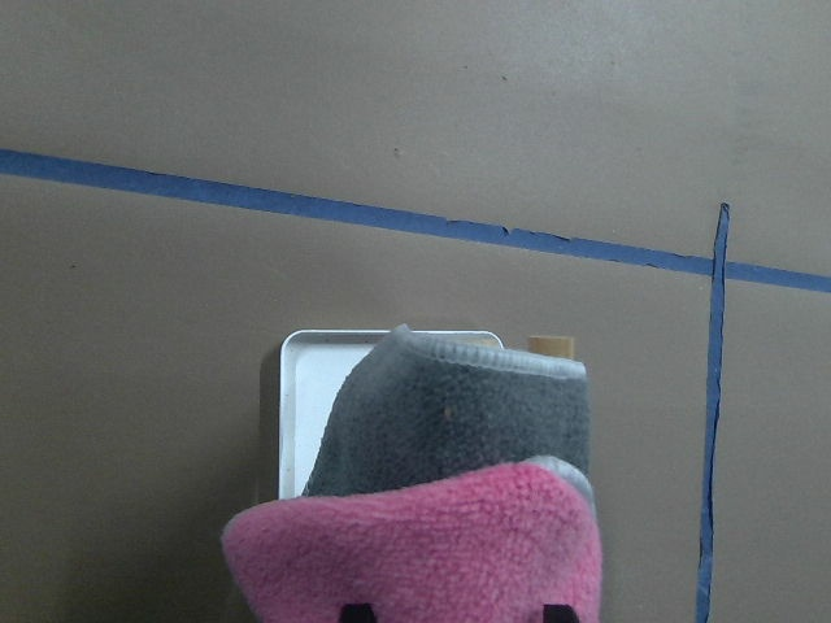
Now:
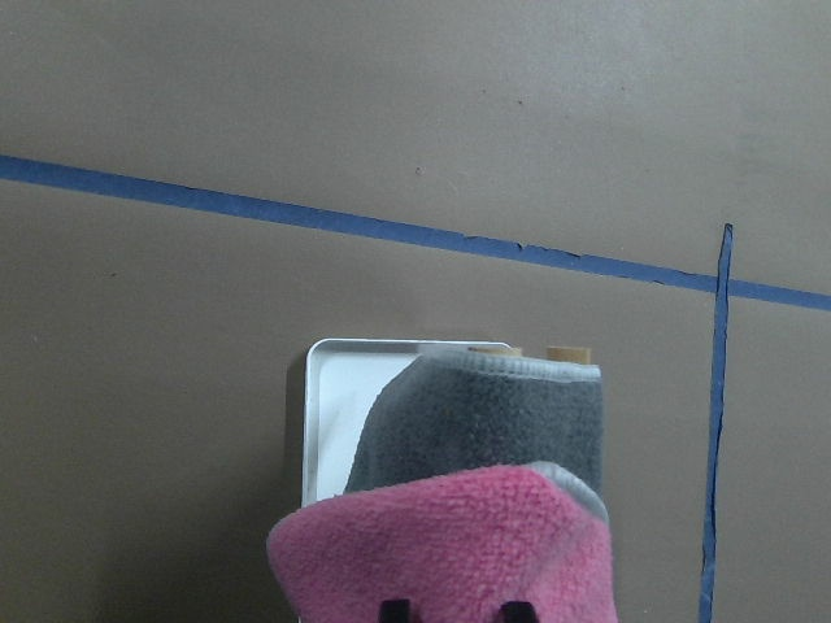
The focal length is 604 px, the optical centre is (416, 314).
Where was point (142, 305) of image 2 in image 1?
[104, 298]
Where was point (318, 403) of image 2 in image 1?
[295, 398]
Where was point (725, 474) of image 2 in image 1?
[722, 463]
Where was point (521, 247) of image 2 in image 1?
[507, 231]
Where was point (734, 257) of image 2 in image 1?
[730, 238]
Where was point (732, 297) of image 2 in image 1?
[729, 280]
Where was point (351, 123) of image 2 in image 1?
[324, 103]
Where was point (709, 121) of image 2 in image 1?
[704, 96]
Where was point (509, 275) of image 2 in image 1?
[494, 261]
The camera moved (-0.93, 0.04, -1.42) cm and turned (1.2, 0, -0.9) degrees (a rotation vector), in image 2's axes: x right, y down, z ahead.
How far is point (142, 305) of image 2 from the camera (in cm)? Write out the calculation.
Match in image 1: (104, 298)
Lens distortion: small
Without the rotation = (104, 298) rotated by (-1.2, 0, 0.9) degrees = (104, 306)
Parallax in x = 104 - 142 = -38 px
Pixels from centre = 104 - 416 = -312 px
Depth = (focal length * move right - pixels from centre * move ahead) / parallax = (604 * (-0.93) - (-312) * (-1.42)) / (-38) = (-561.72 - 443.04) / (-38) = -1004.76 / (-38) = 26.4 cm
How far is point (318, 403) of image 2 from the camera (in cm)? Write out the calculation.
Match in image 1: (295, 398)
Lens distortion: small
Without the rotation = (295, 398) rotated by (-1.2, 0, 0.9) degrees = (293, 409)
Parallax in x = 293 - 318 = -25 px
Pixels from centre = 293 - 416 = -123 px
Depth = (focal length * move right - pixels from centre * move ahead) / parallax = (604 * (-0.93) - (-123) * (-1.42)) / (-25) = (-561.72 - 174.66) / (-25) = -736.38 / (-25) = 29.5 cm
